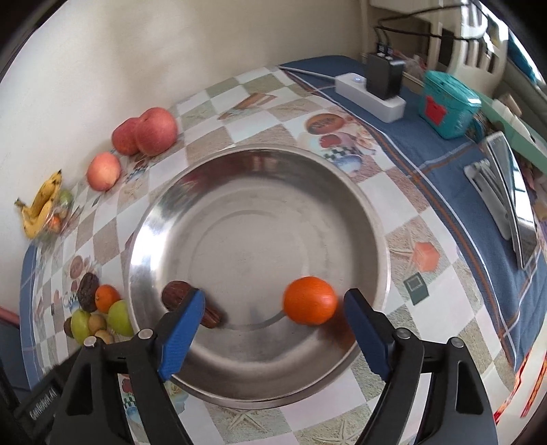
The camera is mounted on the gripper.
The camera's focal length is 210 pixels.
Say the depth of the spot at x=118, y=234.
24.0 centimeters
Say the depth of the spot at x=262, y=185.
21.9 centimeters
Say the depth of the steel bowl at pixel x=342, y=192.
17.4 centimeters
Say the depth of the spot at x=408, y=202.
18.4 centimeters
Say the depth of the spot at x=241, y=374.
14.6 centimeters
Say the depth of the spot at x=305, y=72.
32.5 centimeters
